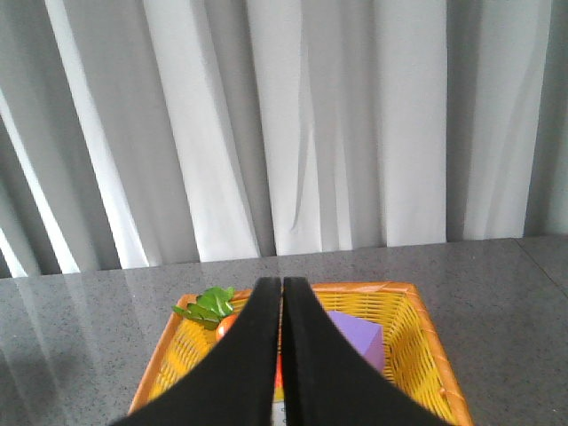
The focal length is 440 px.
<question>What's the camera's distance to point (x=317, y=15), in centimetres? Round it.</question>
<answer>56</answer>
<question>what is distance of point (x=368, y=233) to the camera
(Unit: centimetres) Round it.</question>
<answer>73</answer>
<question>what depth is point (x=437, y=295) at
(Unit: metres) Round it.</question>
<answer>0.61</answer>
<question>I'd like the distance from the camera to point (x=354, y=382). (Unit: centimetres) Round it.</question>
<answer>7</answer>
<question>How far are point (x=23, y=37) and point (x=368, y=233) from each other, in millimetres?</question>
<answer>589</answer>
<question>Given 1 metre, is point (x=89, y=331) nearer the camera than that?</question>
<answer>yes</answer>
